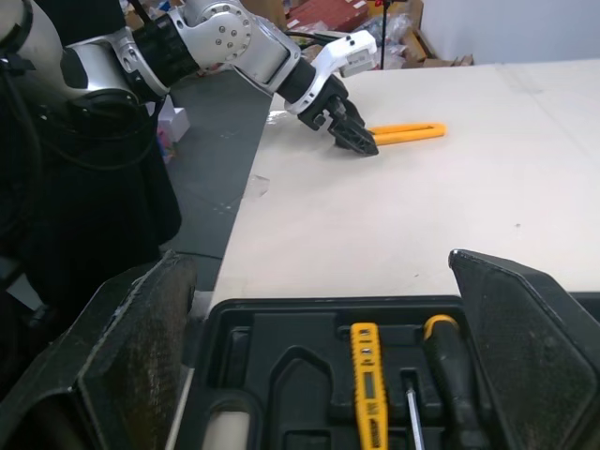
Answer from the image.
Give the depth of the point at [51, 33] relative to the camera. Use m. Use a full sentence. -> Looking through the camera, the point at [51, 33] is about 0.281 m away.
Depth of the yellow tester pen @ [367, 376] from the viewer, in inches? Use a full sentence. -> The yellow tester pen @ [367, 376] appears at a camera distance of 8.9 in.
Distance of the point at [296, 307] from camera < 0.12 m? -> no
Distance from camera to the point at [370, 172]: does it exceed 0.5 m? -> no
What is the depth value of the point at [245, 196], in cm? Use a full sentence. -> The point at [245, 196] appears at a camera distance of 40.5 cm.
